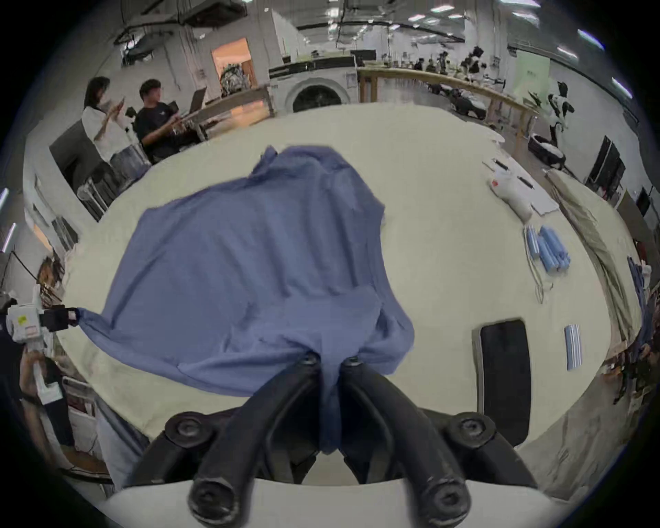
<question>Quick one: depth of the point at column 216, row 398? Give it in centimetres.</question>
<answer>16.7 cm</answer>
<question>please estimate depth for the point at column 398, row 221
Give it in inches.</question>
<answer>11.1 in</answer>
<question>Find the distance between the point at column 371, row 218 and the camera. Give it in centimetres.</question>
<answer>26.8 cm</answer>
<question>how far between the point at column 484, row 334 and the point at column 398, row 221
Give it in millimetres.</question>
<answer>197 mm</answer>
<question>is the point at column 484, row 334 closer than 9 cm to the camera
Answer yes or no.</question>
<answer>No</answer>
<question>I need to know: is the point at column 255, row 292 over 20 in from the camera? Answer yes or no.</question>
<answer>No</answer>
